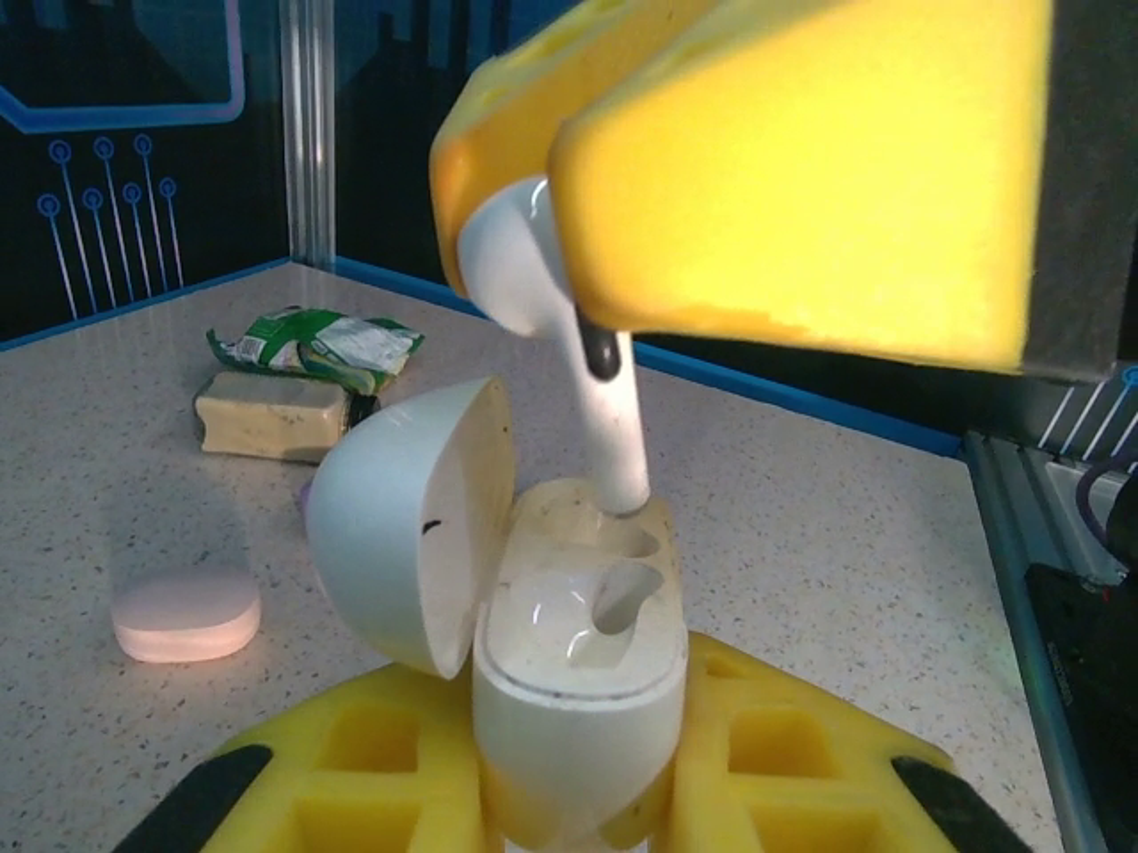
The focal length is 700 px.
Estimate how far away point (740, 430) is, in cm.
57.2
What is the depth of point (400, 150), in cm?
74.1
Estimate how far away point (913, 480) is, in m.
0.54
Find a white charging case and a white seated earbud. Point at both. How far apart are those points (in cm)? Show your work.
White charging case: at (436, 567), depth ≈ 6.0 cm
White seated earbud: at (511, 265), depth ≈ 6.0 cm
Difference in the image plane ≈ 2.7 cm
Depth difference = 6.0 - 6.0 = 0.0 cm
Total distance = √(difference in the image plane² + depth difference²) = √(2.7² + 0.0²) = 2.7 cm
